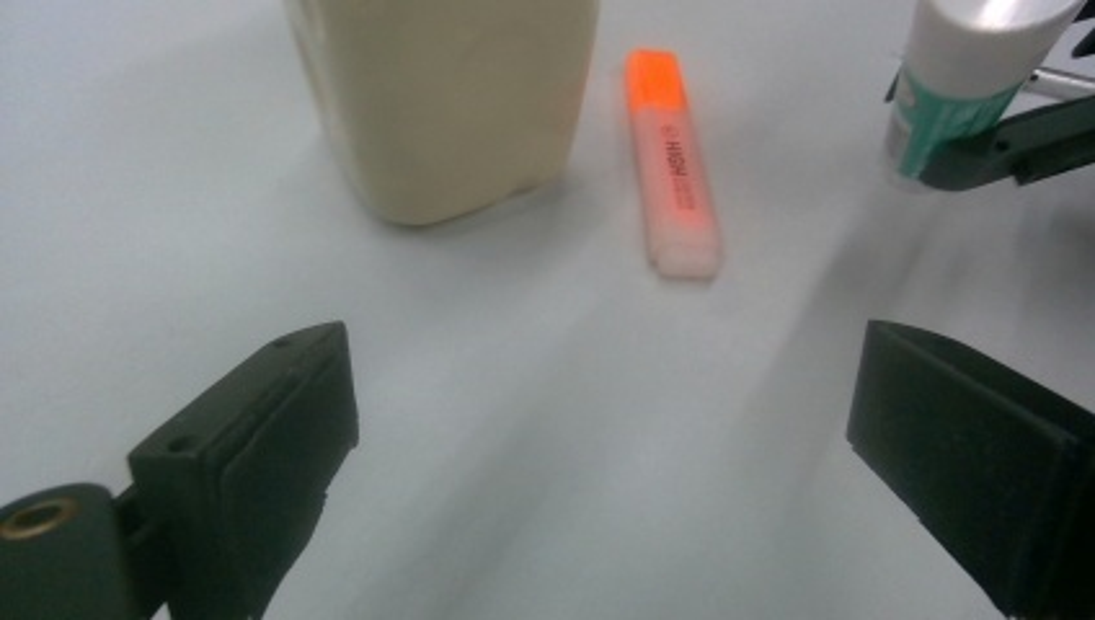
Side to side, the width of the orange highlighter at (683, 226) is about 0.024 metres.
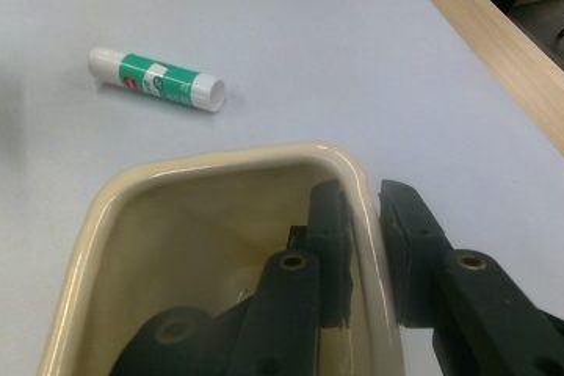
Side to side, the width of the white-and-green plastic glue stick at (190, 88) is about 0.025 metres.
